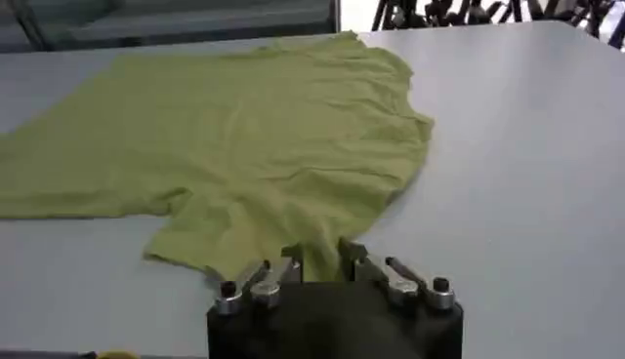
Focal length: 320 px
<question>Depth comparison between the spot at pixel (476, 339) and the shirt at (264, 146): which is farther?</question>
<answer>the shirt at (264, 146)</answer>
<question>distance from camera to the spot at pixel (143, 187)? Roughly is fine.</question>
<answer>roughly 28 cm</answer>
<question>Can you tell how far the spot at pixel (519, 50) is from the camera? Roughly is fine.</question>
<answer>roughly 45 cm</answer>
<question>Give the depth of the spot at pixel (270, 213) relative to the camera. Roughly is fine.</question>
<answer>roughly 24 cm</answer>
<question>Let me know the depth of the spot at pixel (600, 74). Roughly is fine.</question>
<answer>roughly 38 cm</answer>
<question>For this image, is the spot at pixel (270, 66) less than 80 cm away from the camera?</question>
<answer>yes</answer>
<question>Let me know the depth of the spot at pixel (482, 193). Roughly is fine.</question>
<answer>roughly 25 cm</answer>
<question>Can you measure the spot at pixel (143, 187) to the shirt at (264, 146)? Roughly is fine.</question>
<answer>roughly 11 cm</answer>
